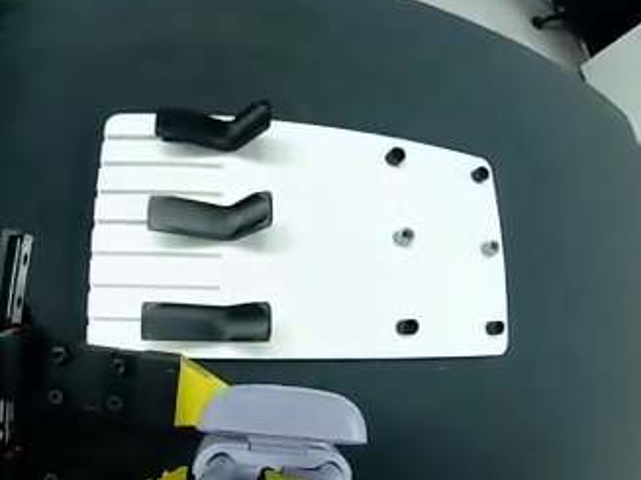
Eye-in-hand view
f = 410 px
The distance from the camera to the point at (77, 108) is 24.9 centimetres.
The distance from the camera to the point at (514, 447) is 29.1 centimetres.
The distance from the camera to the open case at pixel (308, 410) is 10.7 centimetres.
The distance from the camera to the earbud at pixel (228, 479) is 9.3 centimetres.
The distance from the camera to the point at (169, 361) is 11.3 centimetres.
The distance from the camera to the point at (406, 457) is 25.9 centimetres.
